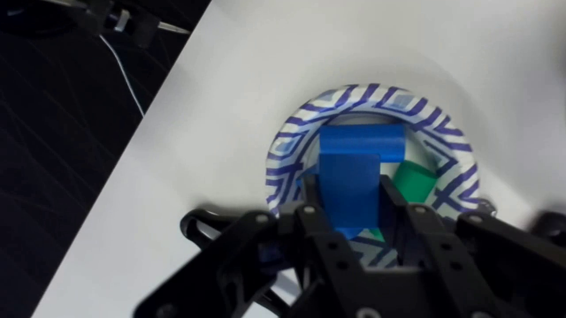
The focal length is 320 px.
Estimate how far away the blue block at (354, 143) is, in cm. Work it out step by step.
Real span: about 4.8 cm
Edges: (320, 144), (404, 143)
Apparent span = sqrt((404 - 320)^2 + (144 - 143)^2) = 84 px
Distance from the camera = focal length * real span / apparent span = 320 * 4.8 / 84 = 18.3 cm
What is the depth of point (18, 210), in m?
1.367
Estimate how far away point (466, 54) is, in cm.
23.0
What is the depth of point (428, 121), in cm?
21.6
